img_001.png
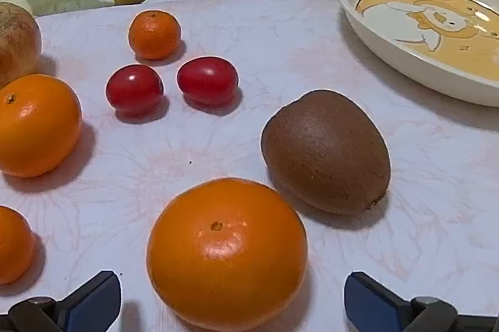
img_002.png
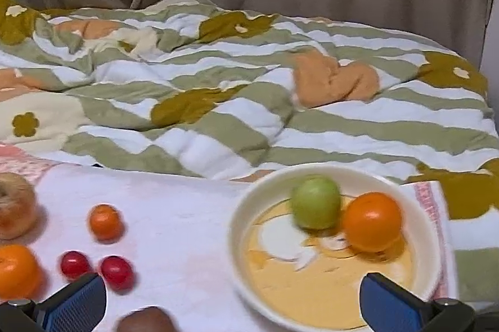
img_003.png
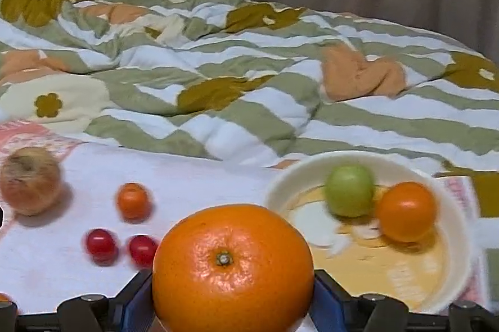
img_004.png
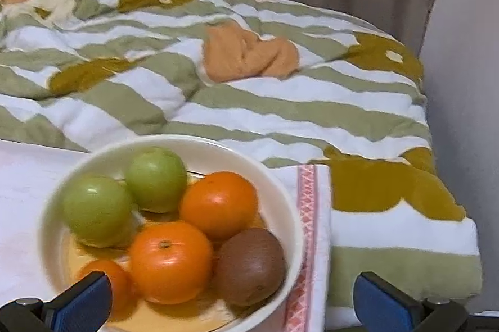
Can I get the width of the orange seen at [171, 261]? 5.7 centimetres
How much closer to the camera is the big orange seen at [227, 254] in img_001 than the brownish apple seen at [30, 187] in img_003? 25.0 centimetres
